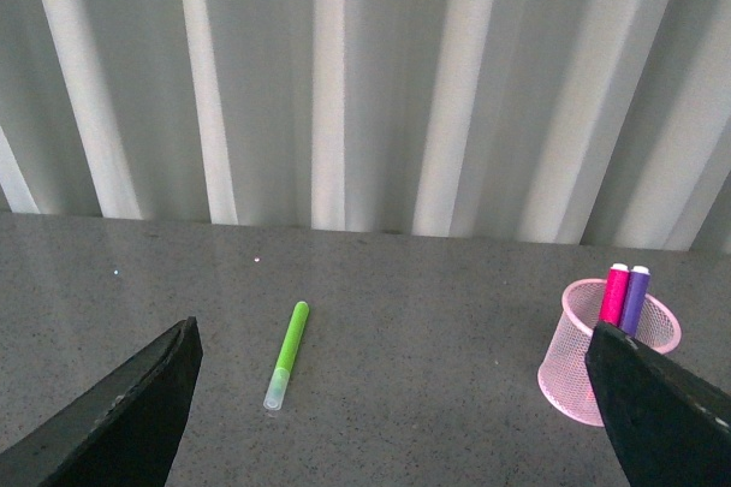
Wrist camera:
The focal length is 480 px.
To line up with the purple pen, the gripper must shift right.
Relative to my fingers, the green marker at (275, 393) is on my left.
In gripper coordinates, the vertical delta from the gripper's pointing axis to the green marker is 0.263 m down.
